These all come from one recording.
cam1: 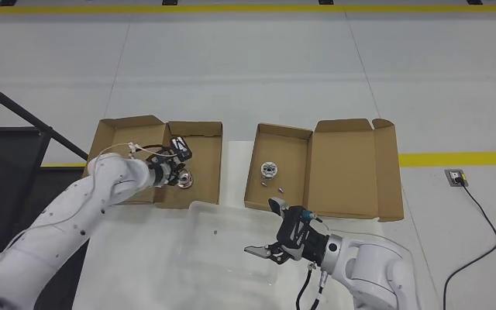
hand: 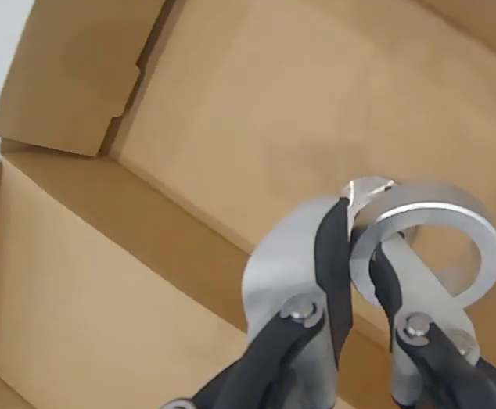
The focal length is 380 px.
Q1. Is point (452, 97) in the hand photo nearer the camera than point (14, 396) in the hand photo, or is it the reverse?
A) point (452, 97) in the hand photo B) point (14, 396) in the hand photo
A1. A)

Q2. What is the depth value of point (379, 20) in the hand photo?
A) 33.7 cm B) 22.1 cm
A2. B)

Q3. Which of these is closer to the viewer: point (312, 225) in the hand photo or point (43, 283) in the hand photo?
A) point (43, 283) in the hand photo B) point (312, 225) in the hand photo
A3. B)

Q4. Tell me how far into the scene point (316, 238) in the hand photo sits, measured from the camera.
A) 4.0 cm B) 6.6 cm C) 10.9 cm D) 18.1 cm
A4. C)

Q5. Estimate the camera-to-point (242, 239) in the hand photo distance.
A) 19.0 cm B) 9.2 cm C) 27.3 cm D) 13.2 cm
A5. C)

